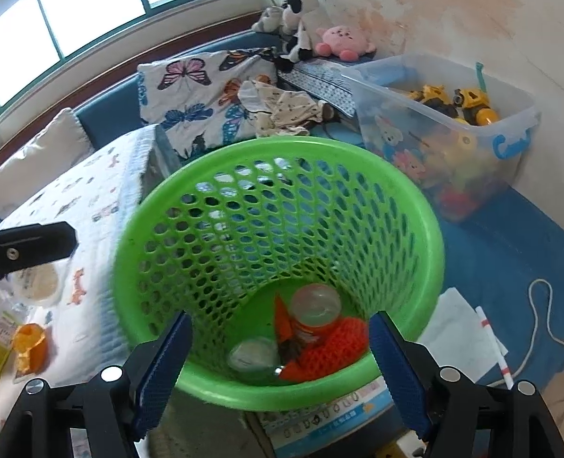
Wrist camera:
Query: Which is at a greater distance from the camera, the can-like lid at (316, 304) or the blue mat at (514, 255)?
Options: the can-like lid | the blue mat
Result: the blue mat
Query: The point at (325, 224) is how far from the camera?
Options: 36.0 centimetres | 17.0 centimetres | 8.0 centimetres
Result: 36.0 centimetres
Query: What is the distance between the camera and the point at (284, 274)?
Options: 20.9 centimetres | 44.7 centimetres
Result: 44.7 centimetres
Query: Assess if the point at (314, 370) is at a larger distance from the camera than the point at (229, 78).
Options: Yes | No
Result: No
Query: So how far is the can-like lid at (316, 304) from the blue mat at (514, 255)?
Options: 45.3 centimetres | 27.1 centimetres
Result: 45.3 centimetres
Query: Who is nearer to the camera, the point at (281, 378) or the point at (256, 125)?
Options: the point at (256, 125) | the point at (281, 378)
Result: the point at (281, 378)
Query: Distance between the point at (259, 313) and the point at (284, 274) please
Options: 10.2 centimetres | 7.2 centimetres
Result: 7.2 centimetres
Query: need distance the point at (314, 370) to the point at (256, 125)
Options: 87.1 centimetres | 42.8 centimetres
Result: 87.1 centimetres
